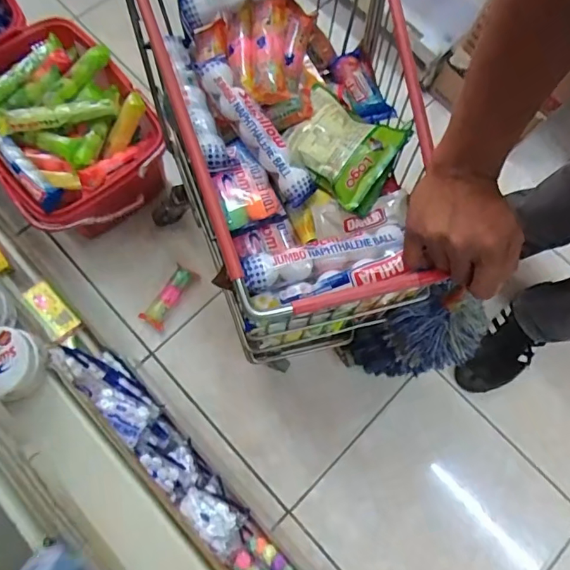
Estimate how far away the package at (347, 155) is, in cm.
57.1
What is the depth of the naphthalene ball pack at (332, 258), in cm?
51.5
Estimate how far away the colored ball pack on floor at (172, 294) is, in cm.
98.9
